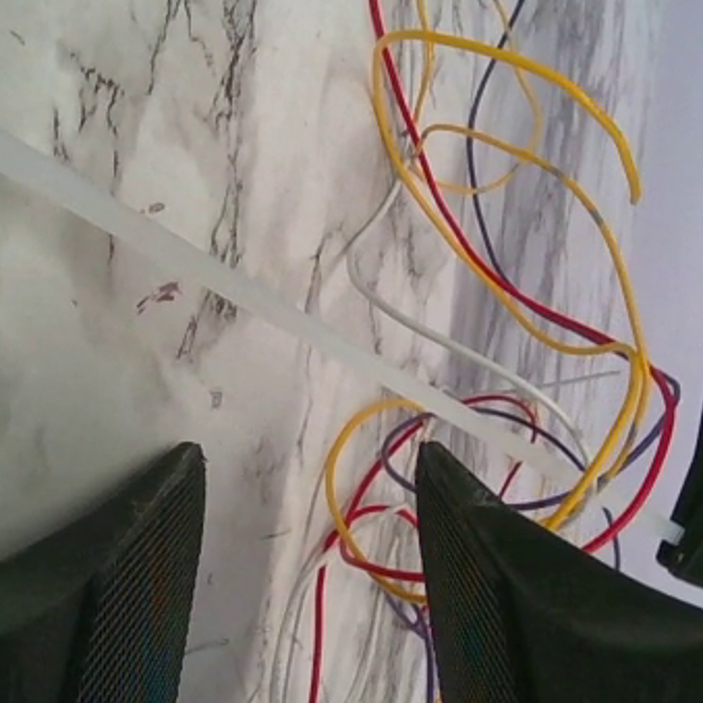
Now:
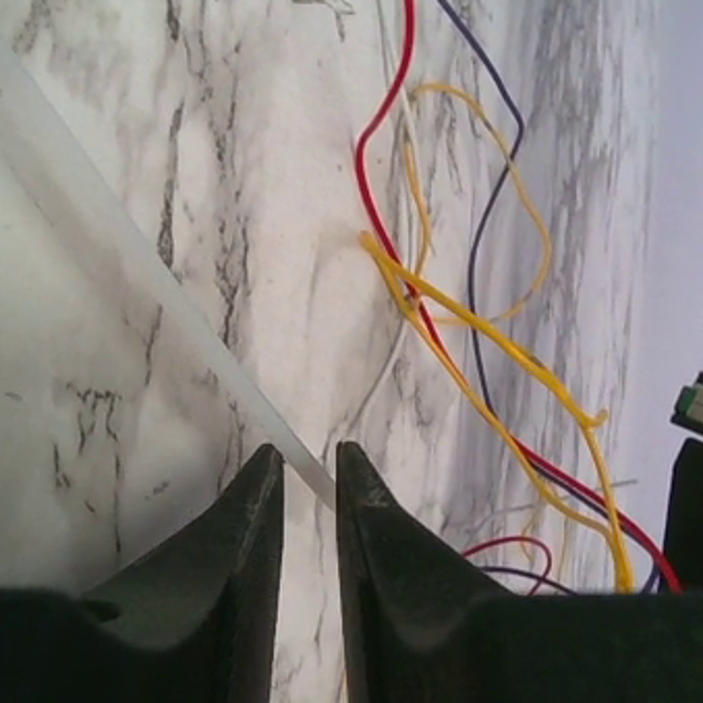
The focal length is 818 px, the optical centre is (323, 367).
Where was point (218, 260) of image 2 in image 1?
[226, 1]
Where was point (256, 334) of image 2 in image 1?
[259, 97]
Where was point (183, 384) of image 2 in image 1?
[185, 112]
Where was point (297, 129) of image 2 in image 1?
out of view
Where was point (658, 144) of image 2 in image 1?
[654, 105]
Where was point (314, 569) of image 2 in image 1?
[299, 372]
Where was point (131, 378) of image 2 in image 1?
[135, 79]
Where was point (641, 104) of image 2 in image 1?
[640, 56]
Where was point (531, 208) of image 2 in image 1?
[530, 106]
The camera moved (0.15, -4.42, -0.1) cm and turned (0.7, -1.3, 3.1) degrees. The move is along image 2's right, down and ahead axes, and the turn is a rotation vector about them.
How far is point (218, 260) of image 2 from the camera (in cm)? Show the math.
Same point in image 1: (226, 1)
Lens distortion: small
With the camera's turn undone = (226, 1) rotated by (-0.7, 1.3, -3.1) degrees = (226, 19)
Shift in y = 19 - 260 = -241 px
Pixels from centre = 19 - 367 = -348 px
Depth = (focal length · move down - pixels from centre · move ahead) / shift = (818 · (-4.42) - (-348) · (-0.1)) / (-241) = (-3615.56 - 34.8) / (-241) = -3650.36 / (-241) = 15.1 cm
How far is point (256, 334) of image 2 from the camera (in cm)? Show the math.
Same point in image 1: (259, 97)
Lens distortion: small
With the camera's turn undone = (259, 97) rotated by (-0.7, 1.3, -3.1) degrees = (264, 112)
Shift in y = 112 - 334 = -222 px
Pixels from centre = 112 - 367 = -255 px
Depth = (focal length · move down - pixels from centre · move ahead) / shift = (818 · (-4.42) - (-255) · (-0.1)) / (-222) = (-3615.56 - 25.5) / (-222) = -3641.06 / (-222) = 16.4 cm
